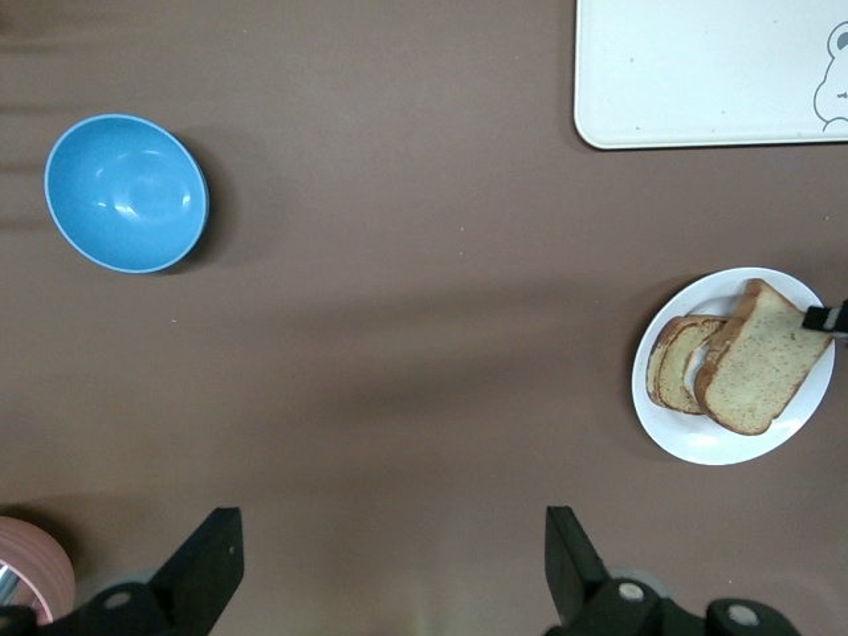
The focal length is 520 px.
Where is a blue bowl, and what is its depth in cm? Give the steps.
Location: (125, 188)
Endpoints: (73, 245), (177, 141)
Size in pixels = √((177 - 73)² + (245 - 141)²) = 147 px
True size ≈ 13.1 cm
Distance = focal length × true size / size in pixels = 520 × 13.1 / 147 = 46.3 cm
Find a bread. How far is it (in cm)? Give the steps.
Location: (761, 358)
Endpoints: (715, 420), (793, 305)
Size in pixels = √((793 - 715)² + (420 - 305)²) = 139 px
True size ≈ 14.0 cm
Distance = focal length × true size / size in pixels = 520 × 14.0 / 139 = 52.4 cm
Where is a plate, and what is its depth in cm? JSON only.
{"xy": [693, 437], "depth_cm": 57.4}
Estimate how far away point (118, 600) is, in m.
0.102
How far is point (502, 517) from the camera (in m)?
0.604
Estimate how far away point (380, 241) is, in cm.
51.8
